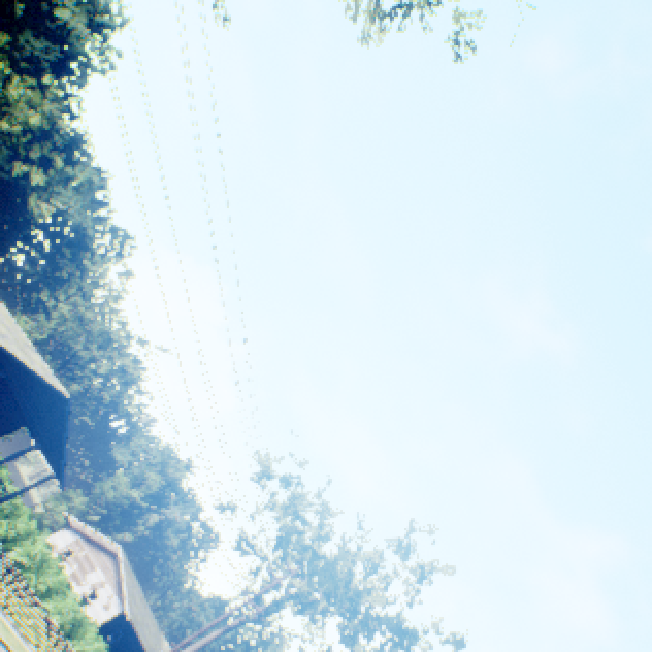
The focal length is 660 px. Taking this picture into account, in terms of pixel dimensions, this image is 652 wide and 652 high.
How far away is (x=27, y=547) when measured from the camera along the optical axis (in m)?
41.0

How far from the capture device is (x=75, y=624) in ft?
124

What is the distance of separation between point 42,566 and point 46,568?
0.33 metres

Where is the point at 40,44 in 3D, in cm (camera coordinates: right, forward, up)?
(-2917, 7682, 2781)

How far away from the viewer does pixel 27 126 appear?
68341mm

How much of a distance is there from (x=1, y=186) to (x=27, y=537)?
140ft

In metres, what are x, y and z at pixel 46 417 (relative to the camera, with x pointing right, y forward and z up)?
(-14.44, 35.30, -5.23)

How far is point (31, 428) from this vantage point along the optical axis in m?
35.1

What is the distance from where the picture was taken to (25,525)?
4237 cm

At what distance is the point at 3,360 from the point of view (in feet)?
107

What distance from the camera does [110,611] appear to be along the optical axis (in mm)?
49261

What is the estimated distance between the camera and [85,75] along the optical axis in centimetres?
8615

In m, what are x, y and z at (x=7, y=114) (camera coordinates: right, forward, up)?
(-25.88, 60.18, 16.34)

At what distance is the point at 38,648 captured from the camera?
2725 centimetres
